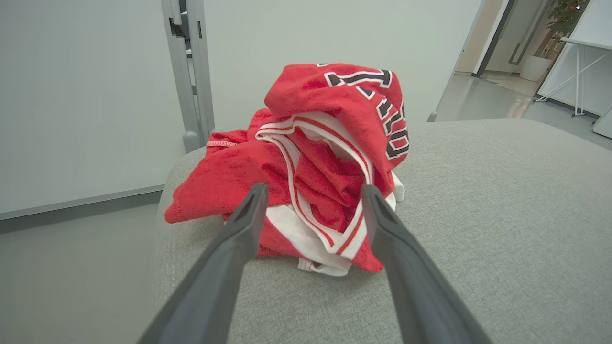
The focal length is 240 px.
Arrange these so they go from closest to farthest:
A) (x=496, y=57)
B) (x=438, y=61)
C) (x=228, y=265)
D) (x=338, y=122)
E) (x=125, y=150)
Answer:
(x=228, y=265), (x=338, y=122), (x=125, y=150), (x=438, y=61), (x=496, y=57)

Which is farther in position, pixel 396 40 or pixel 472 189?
pixel 396 40

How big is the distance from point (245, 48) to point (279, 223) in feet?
1.76

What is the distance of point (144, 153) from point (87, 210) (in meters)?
0.26

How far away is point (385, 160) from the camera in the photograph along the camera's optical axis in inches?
6.59

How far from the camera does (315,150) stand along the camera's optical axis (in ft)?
0.65

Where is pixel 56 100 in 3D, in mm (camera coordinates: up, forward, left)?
(152, 470, 529)

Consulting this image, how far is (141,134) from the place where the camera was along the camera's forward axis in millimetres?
585

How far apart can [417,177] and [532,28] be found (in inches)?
176.70

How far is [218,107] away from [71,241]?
0.51 m

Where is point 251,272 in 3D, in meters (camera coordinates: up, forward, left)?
(-0.089, 0.205, 0.047)

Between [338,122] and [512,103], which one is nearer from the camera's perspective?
[338,122]

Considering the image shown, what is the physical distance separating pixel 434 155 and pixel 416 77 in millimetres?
612

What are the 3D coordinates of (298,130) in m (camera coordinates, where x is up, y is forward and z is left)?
(0.036, 0.203, 0.006)

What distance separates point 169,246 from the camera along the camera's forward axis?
0.821 ft

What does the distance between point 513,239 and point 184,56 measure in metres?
0.68

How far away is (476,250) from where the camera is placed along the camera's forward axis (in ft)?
0.78

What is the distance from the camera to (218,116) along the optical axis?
0.65 meters

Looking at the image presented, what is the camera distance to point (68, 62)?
44.7 cm

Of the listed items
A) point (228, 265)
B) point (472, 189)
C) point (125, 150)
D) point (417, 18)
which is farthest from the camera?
point (417, 18)

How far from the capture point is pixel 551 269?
0.23 m

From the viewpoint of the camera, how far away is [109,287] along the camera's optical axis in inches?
19.54

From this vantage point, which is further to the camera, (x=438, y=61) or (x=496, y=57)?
(x=496, y=57)
